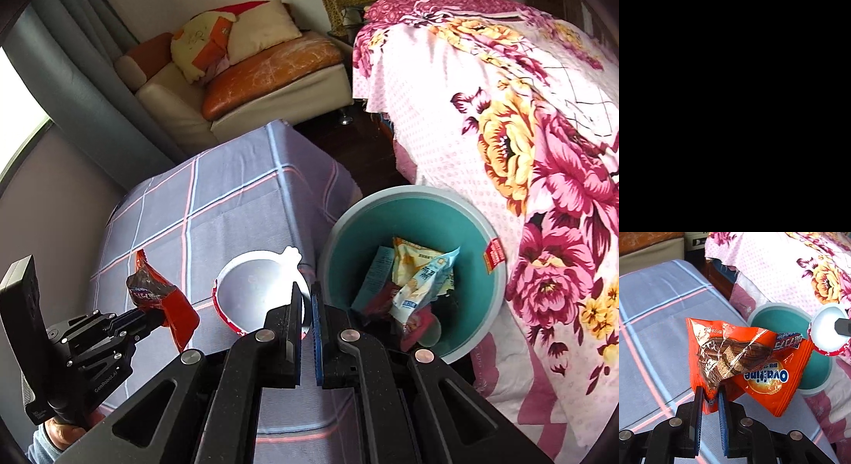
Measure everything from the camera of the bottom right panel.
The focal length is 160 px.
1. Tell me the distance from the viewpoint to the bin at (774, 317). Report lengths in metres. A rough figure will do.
0.42
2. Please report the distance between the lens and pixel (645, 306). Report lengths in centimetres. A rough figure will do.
24
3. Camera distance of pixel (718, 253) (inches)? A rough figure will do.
22
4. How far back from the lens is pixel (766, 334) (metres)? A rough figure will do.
0.09
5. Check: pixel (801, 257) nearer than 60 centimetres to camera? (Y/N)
Y
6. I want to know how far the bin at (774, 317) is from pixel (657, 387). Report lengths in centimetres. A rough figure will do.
34
